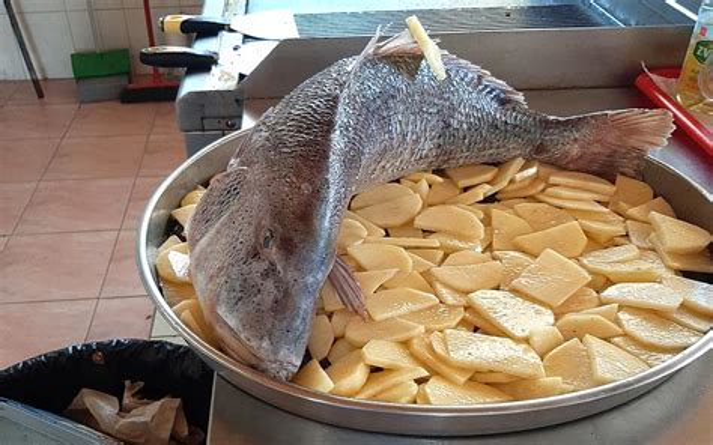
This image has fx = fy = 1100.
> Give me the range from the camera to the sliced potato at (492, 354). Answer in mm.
938 mm.
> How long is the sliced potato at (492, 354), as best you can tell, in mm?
85 mm.
